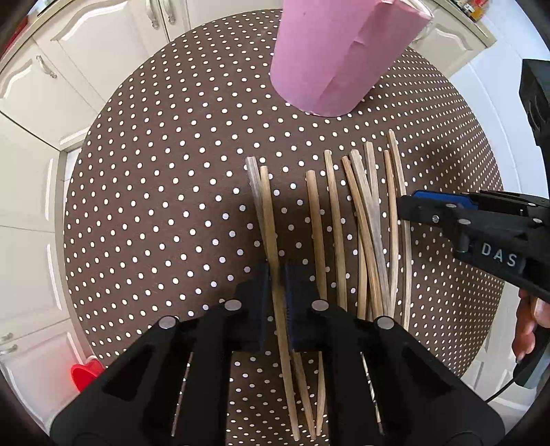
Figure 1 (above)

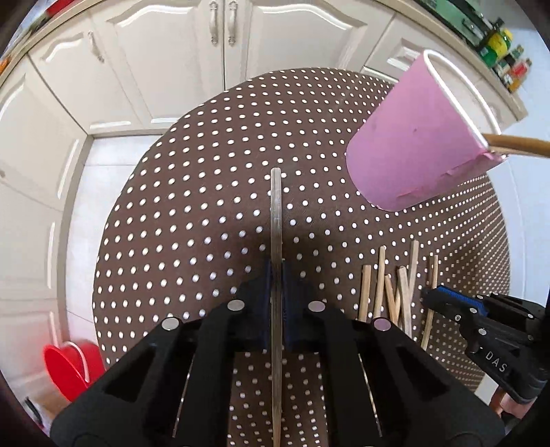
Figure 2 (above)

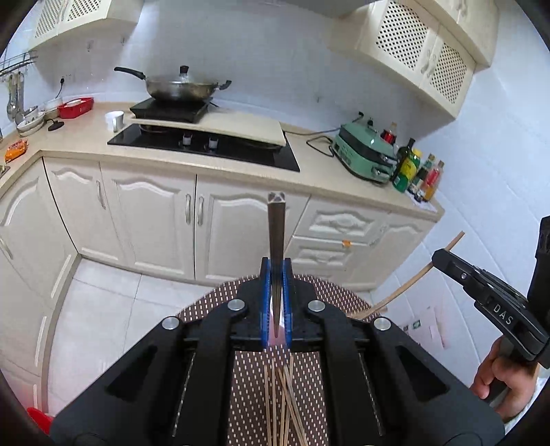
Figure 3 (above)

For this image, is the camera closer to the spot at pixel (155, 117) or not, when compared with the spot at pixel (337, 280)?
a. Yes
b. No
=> a
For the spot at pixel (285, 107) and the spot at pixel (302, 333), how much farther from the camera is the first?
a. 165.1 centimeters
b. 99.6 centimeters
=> b
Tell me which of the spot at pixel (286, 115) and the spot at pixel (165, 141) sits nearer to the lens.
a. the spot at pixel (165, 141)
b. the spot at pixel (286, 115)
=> a
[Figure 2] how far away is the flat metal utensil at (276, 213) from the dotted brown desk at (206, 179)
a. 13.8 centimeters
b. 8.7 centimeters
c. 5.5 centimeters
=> c
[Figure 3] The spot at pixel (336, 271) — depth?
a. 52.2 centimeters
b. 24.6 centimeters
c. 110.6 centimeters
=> c
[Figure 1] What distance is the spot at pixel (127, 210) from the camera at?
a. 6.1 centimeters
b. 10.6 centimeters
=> b
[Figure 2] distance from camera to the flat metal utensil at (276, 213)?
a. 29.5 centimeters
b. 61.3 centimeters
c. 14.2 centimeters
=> c
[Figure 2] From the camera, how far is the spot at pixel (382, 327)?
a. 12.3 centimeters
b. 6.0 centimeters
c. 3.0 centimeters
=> b
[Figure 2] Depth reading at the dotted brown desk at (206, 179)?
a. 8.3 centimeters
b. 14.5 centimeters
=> b
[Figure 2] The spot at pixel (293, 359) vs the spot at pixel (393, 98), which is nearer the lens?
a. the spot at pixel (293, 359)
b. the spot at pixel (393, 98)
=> b
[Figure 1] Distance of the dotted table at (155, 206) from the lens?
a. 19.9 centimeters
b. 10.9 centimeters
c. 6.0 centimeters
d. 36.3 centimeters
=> b
